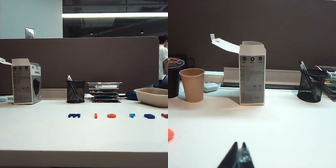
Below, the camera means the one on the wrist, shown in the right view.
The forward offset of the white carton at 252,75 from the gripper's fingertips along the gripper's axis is 0.358m.
